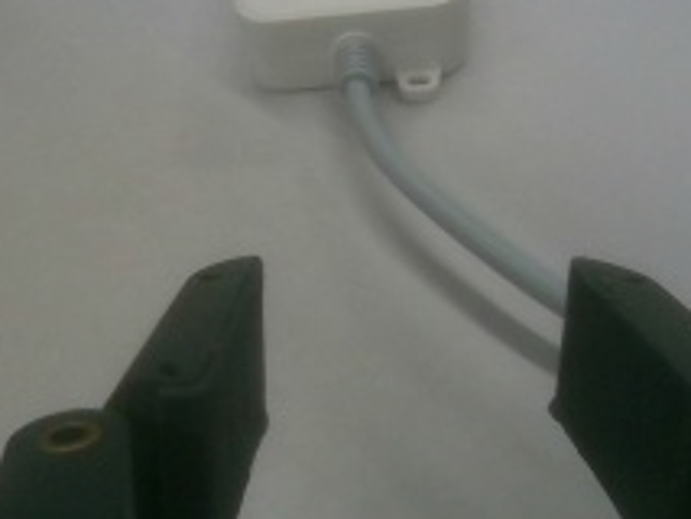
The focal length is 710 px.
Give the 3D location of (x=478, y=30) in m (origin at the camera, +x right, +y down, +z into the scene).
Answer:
(0.044, -0.076, 0.235)

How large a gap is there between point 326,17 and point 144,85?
0.07m

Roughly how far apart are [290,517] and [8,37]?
206 millimetres

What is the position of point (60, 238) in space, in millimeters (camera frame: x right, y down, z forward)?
(-82, -6, 204)

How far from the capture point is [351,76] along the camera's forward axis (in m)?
0.21

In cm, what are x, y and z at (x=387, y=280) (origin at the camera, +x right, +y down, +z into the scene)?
(1.1, 0.6, 18.5)

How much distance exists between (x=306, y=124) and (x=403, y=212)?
0.05 metres

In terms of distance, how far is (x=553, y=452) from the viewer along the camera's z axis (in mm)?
157

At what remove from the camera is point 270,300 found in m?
0.19

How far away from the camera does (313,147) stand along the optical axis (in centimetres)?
21.4

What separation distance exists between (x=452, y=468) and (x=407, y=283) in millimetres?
49

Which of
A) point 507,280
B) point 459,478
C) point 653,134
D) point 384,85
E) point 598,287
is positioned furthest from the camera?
point 384,85

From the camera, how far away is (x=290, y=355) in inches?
6.95

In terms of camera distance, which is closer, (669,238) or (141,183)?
(669,238)

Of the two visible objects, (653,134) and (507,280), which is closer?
(507,280)

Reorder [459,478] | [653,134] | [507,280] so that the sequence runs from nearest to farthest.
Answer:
[459,478] → [507,280] → [653,134]

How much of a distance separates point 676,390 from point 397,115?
0.517ft

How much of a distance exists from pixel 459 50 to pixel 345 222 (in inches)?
2.61

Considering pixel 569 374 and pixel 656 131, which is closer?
pixel 569 374

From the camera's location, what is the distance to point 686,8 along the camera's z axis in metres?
0.23

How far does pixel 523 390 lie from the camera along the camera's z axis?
0.17m

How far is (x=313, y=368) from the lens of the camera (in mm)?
174

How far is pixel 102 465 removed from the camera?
0.07m
